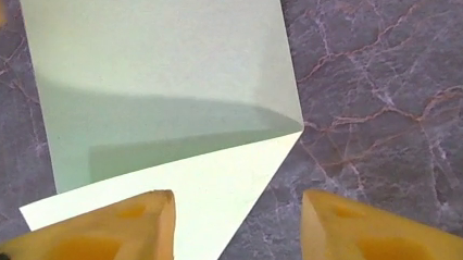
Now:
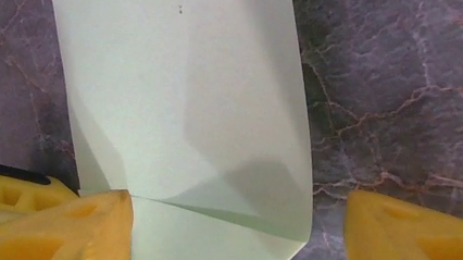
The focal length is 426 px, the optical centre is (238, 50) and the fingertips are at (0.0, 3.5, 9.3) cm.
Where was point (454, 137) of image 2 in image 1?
[347, 87]
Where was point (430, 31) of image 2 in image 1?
[326, 16]
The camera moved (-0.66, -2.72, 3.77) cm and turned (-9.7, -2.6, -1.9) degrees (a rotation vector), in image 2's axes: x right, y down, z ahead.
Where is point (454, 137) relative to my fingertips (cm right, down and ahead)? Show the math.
Match in image 1: (347, 87)
Lens distortion: small
Corrected for the turn = (347, 87) rotated by (9.7, 2.6, 1.9) degrees = (368, 19)
Shift in y = 19 - 137 = -118 px
Pixels from centre = 19 - 50 = -31 px
Depth = (focal length · move down - pixels from centre · move ahead) / shift = (426 · (-2.72) - (-31) · 3.77) / (-118) = (-1158.72 - (-116.87)) / (-118) = -1041.85 / (-118) = 8.8 cm
Right of the camera = (x - centre x) · depth / focal length = (454 - 238) · 8.8 / 426 = 4.5 cm
Down from the camera = (y - centre y) · depth / focal length = (137 - 50) · 8.8 / 426 = 1.8 cm
Offset = (right, down, depth) - fingertips = (4.5, 1.8, 8.8) - (0.0, 3.5, 9.3) = (4.5, -1.7, -0.5) cm
Would the fingertips close on that exact spot? maybe
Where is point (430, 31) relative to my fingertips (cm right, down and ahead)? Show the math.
Match in image 1: (326, 16)
Lens distortion: small
Corrected for the turn = (326, 16) rotated by (9.7, 2.6, 1.9) degrees = (352, -56)
Shift in y = -56 - 31 = -87 px
Pixels from centre = -56 - 50 = -106 px
Depth = (focal length · move down - pixels from centre · move ahead) / shift = (426 · (-2.72) - (-106) · 3.77) / (-87) = (-1158.72 - (-399.62)) / (-87) = -759.1 / (-87) = 8.7 cm
Right of the camera = (x - centre x) · depth / focal length = (430 - 238) · 8.7 / 426 = 3.9 cm
Down from the camera = (y - centre y) · depth / focal length = (31 - 50) · 8.7 / 426 = -0.4 cm
Offset = (right, down, depth) - fingertips = (3.9, -0.4, 8.7) - (0.0, 3.5, 9.3) = (3.9, -3.9, -0.6) cm
Would the fingertips close on that exact spot? no
